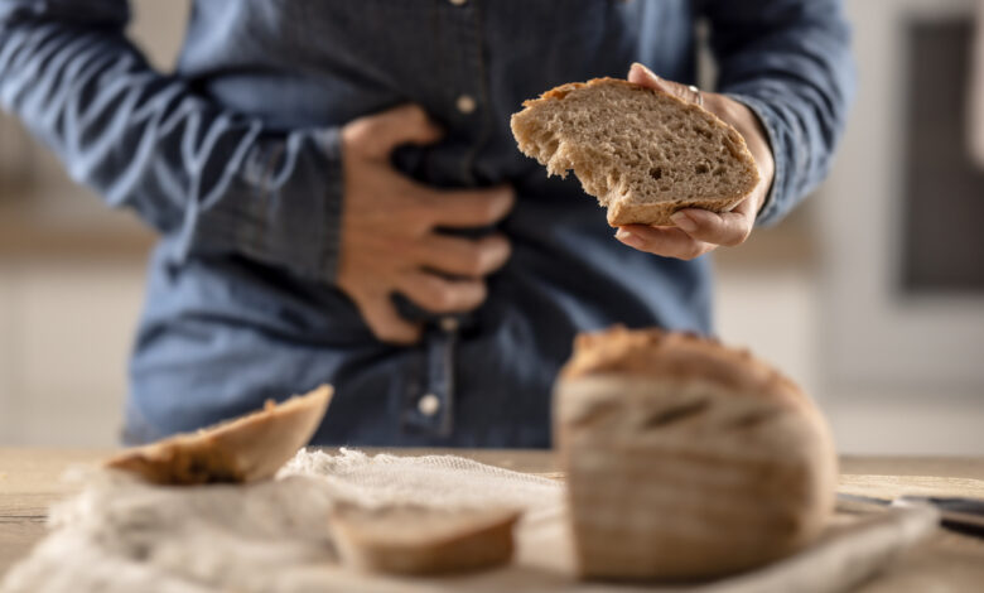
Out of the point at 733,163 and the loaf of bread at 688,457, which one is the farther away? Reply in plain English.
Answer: That would be the point at 733,163.
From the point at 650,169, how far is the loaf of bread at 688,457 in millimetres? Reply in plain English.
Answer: I get 228 millimeters.
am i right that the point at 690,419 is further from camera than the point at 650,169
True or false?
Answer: false
